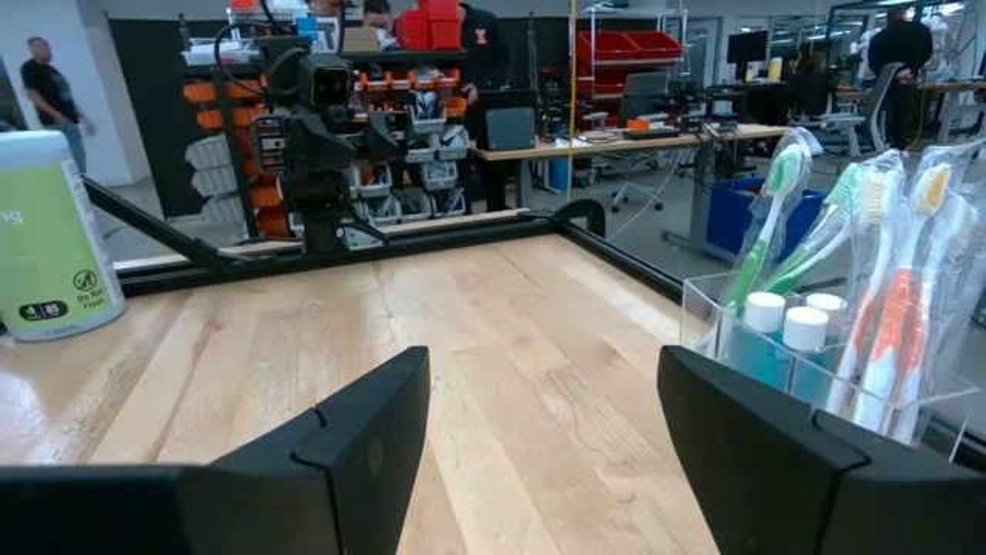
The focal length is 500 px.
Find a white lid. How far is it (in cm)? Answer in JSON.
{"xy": [806, 322], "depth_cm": 29.1}
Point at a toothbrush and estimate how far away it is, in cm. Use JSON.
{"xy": [929, 190], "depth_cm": 28.7}
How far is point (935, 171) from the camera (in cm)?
28.7
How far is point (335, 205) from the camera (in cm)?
70.1
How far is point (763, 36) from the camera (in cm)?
466.0
